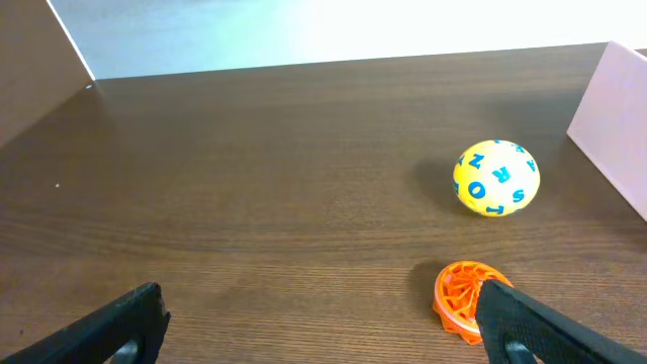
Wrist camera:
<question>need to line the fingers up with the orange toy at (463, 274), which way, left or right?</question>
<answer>right</answer>
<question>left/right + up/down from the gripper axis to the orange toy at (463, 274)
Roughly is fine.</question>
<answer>right by 10 cm, down by 8 cm</answer>
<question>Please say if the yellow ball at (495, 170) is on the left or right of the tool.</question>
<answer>right</answer>
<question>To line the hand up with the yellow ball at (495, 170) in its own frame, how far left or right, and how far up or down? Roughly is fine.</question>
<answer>right by 13 cm, down by 3 cm</answer>
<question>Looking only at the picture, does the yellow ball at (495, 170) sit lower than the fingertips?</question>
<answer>no</answer>
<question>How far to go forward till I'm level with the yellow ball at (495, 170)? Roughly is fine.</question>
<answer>~16 cm</answer>
